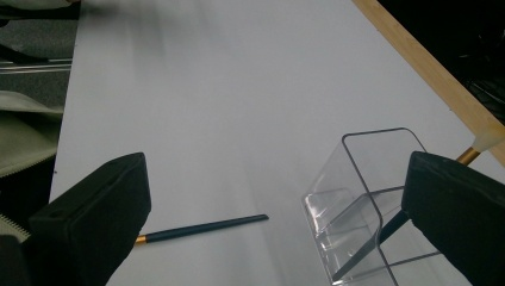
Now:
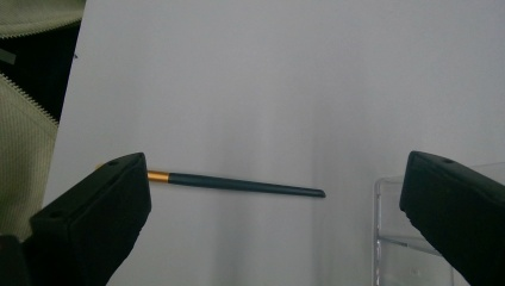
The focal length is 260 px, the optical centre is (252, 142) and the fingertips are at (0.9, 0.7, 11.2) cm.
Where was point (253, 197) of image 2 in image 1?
[214, 233]
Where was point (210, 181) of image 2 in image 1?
[178, 232]
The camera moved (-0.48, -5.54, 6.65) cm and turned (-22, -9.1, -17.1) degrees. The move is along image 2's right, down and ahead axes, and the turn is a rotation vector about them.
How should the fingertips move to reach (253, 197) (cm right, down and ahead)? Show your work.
Match in image 1: (214, 233)
Lens distortion: small
Without the rotation = (214, 233) rotated by (22, 9.1, 17.1) degrees = (247, 122)
Disparity in y = 122 - 197 = -75 px
Pixels from centre = 122 - 142 = -20 px
Depth = (focal length * move down - pixels from centre * move ahead) / disparity = (260 * (-5.54) - (-20) * 6.65) / (-75) = (-1440.4 - (-133)) / (-75) = -1307.4 / (-75) = 17.4 cm
Right of the camera = (x - centre x) * depth / focal length = (253 - 252) * 17.4 / 260 = 0.1 cm
Down from the camera = (y - centre y) * depth / focal length = (197 - 142) * 17.4 / 260 = 3.7 cm
From the fingertips = (right, down, depth) - fingertips = (0.1, 3.7, 17.4) - (0.9, 0.7, 11.2) = (-0.8, 3.0, 6.2) cm
Would closing now pinch that exact spot? no
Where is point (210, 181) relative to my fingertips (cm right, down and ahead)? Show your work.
Match in image 1: (178, 232)
Lens distortion: small
Without the rotation = (178, 232) rotated by (22, 9.1, 17.1) degrees = (216, 111)
Disparity in y = 111 - 181 = -70 px
Pixels from centre = 111 - 142 = -31 px
Depth = (focal length * move down - pixels from centre * move ahead) / disparity = (260 * (-5.54) - (-31) * 6.65) / (-70) = (-1440.4 - (-206.15)) / (-70) = -1234.25 / (-70) = 17.6 cm
Right of the camera = (x - centre x) * depth / focal length = (210 - 252) * 17.6 / 260 = -2.8 cm
Down from the camera = (y - centre y) * depth / focal length = (181 - 142) * 17.6 / 260 = 2.6 cm
From the fingertips = (right, down, depth) - fingertips = (-2.8, 2.6, 17.6) - (0.9, 0.7, 11.2) = (-3.7, 1.9, 6.4) cm
Would closing now pinch that exact spot? no
